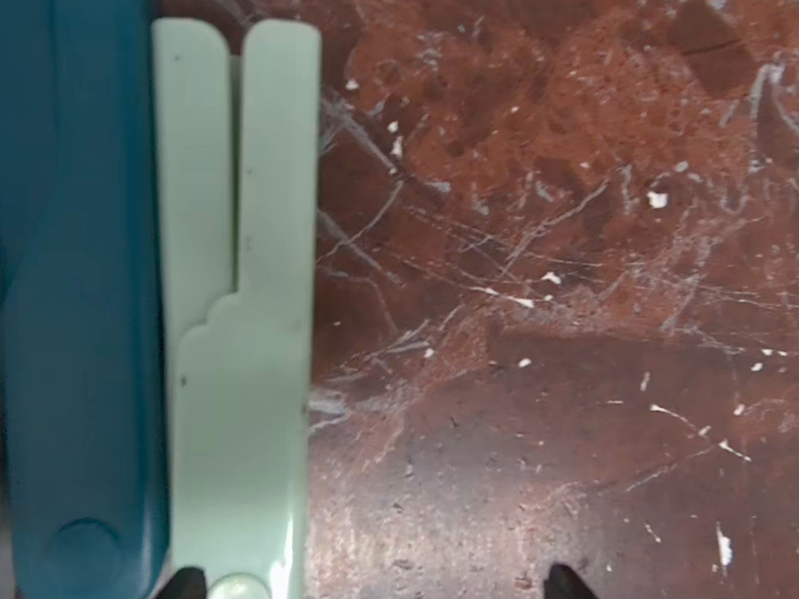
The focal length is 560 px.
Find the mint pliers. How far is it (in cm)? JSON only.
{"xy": [237, 320], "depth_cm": 12.9}
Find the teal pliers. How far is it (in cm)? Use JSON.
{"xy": [70, 269], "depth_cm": 12.1}
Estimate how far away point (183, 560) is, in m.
0.129
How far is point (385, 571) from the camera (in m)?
0.165
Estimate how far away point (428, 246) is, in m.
0.162
